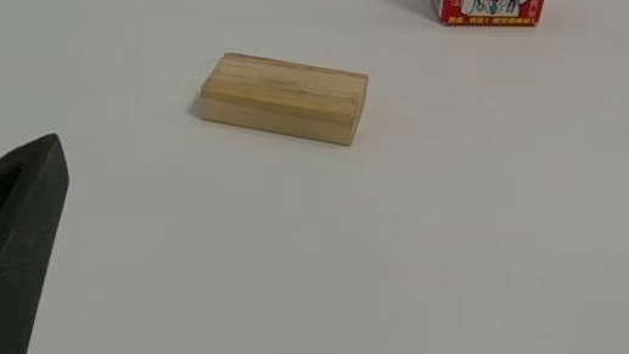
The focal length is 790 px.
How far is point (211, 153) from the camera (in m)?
0.30
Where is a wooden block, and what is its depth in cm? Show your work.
Pixel: (284, 99)
Edge pixels: (202, 84), (363, 111)
Apparent size = √((363 - 202)² + (111 - 84)²) = 163 px
Actual size ≈ 6.3 cm
Distance = focal length × actual size / apparent size = 790 × 6.3 / 163 = 30.5 cm
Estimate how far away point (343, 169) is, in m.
0.29
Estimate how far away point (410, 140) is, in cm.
30.8
